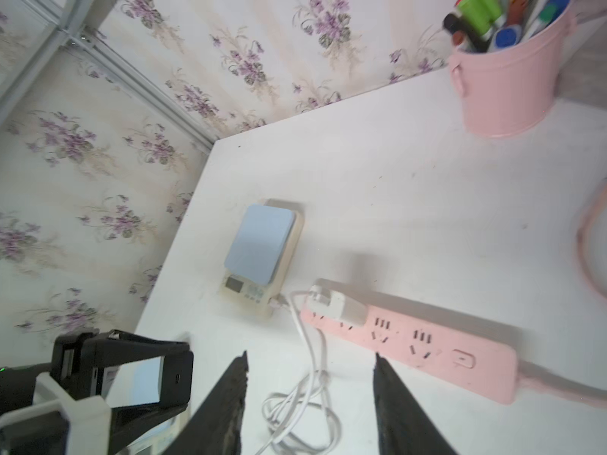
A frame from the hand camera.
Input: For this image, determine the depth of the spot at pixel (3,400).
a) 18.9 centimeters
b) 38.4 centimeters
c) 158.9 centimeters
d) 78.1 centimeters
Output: a
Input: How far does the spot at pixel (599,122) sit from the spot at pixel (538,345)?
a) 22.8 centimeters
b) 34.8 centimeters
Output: a
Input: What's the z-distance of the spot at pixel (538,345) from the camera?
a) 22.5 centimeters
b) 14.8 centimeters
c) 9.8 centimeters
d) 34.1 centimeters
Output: a
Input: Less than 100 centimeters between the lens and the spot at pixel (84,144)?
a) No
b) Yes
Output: b
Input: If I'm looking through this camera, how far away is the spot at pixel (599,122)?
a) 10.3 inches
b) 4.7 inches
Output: a
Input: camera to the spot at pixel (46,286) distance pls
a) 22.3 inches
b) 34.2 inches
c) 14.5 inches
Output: a
